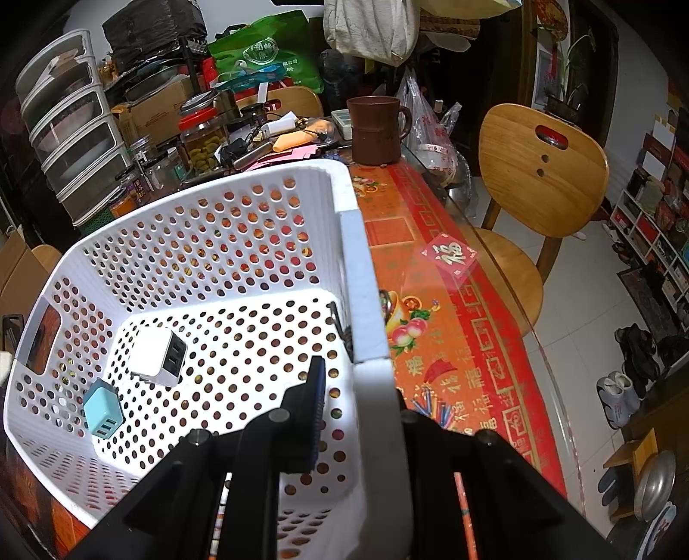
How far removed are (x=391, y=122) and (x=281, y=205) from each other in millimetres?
307

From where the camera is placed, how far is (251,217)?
188 mm

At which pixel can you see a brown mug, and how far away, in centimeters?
[377,129], 36.4 centimeters

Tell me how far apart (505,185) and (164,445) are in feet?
3.042

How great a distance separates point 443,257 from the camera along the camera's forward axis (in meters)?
0.265

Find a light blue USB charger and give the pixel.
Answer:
[102,409]

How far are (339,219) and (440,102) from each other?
701 mm

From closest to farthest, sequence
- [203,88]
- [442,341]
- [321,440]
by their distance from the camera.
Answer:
[321,440] < [442,341] < [203,88]

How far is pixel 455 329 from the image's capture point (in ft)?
0.696

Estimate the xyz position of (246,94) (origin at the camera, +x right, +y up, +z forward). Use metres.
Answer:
(-0.355, 0.754, 0.730)

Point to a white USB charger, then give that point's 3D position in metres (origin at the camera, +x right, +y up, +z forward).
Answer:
(157, 356), at (-0.153, -0.050, 0.178)

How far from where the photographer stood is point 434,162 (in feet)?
2.018

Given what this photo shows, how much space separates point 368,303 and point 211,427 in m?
0.171

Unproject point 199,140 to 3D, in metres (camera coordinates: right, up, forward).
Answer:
(-0.293, 0.321, 0.417)

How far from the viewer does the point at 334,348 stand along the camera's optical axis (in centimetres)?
20.4

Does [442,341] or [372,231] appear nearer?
[442,341]

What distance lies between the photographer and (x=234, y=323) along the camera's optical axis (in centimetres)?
22.6

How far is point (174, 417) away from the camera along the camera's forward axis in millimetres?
174

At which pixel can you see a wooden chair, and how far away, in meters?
(538, 172), 0.536 meters

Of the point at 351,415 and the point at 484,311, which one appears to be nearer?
the point at 351,415

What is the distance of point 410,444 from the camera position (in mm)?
69
